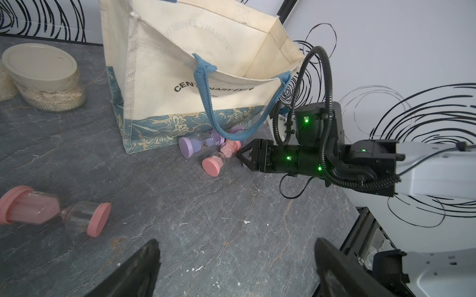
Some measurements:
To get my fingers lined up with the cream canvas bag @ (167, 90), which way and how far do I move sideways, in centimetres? 10.9 cm left
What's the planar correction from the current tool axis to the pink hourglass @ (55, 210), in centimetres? 24.4 cm left and 8.2 cm down
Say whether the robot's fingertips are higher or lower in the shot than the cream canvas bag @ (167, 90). lower
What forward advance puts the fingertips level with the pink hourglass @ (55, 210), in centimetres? roughly 10.3 cm
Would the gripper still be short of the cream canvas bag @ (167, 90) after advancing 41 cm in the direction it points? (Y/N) N
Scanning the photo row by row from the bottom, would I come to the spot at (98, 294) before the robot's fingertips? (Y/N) Y
